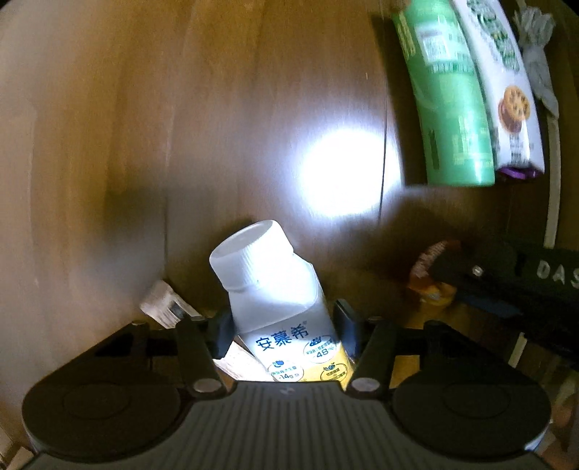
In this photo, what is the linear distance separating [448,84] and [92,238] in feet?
0.815

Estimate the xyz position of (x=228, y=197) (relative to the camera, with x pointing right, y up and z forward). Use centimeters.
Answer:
(-3.5, 2.6, 15.7)

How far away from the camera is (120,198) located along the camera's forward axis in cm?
14.9

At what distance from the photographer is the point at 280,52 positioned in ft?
0.463

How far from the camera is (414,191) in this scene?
0.545 feet

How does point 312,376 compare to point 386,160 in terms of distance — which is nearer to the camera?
point 312,376

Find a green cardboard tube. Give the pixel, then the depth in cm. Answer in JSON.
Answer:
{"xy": [448, 104], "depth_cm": 12.2}

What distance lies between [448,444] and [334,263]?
13.7 cm

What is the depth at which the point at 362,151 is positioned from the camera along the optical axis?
159 millimetres

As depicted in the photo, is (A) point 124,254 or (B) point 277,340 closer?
(B) point 277,340

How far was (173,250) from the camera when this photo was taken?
0.160 metres

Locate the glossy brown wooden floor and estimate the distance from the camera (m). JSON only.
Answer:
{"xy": [145, 125], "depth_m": 0.143}

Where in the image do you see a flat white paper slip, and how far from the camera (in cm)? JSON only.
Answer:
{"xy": [164, 302], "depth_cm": 15.5}

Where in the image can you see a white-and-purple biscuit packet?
(507, 94)

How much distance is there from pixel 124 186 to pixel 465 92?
0.218 m

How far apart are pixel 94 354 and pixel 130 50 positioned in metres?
0.186

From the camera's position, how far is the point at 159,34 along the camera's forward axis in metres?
0.128

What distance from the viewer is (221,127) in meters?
0.148

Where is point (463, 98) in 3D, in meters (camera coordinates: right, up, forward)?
(0.103, 0.083, 0.116)

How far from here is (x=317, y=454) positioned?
0.042 meters
